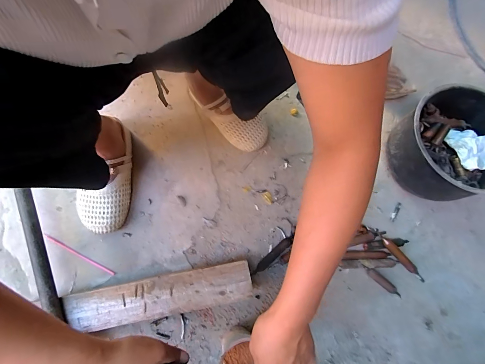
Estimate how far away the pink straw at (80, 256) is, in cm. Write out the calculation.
Edges: (43, 234), (114, 274)
True size ≈ 17.1 cm
Apparent size = √((114 − 43)² + (274 − 234)²) = 81 px
Focal length ≈ 260 px
Depth = focal length × true size ÷ apparent size = 260 × 17.1 ÷ 81 = 54.9 cm
